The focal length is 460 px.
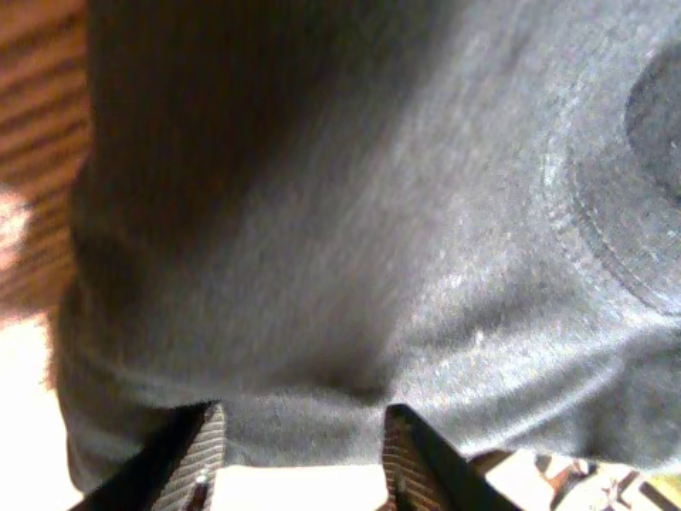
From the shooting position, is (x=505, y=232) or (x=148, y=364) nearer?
(x=148, y=364)

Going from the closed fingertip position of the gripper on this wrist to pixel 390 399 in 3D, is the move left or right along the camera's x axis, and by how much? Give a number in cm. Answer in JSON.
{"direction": "right", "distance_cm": 2.1}

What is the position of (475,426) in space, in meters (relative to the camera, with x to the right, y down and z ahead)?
(0.042, 0.053, 0.147)

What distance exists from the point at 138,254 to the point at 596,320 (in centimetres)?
12.4

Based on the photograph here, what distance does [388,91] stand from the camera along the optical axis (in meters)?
0.068

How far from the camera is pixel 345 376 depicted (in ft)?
0.353

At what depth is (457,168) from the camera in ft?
0.284

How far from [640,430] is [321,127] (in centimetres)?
18.5

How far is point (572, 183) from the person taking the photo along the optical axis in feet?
0.350

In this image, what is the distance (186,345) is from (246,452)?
0.159 ft

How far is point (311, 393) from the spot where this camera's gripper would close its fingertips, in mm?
13

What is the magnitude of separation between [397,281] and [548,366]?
73 mm

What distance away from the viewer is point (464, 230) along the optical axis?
10.0 centimetres

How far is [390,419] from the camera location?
0.289 feet

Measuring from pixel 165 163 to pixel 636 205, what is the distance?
112mm

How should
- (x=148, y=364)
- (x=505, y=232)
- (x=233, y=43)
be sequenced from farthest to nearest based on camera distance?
(x=505, y=232) > (x=148, y=364) > (x=233, y=43)

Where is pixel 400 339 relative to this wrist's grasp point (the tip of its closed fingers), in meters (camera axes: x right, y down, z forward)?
(0.022, -0.014, 0.014)

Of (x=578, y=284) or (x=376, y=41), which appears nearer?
(x=376, y=41)

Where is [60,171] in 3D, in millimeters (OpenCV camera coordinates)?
(-42, -13, 66)

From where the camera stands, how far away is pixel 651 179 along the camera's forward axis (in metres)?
0.118

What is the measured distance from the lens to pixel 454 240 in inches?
3.94

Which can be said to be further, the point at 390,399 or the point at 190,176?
the point at 390,399

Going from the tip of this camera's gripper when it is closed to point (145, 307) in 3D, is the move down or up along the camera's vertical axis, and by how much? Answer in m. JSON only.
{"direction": "up", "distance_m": 0.025}

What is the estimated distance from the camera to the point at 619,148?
108 millimetres

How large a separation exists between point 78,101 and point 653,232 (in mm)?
135

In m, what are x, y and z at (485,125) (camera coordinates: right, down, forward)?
(0.026, -0.023, 0.084)

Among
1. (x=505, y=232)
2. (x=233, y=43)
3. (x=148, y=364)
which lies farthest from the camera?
(x=505, y=232)
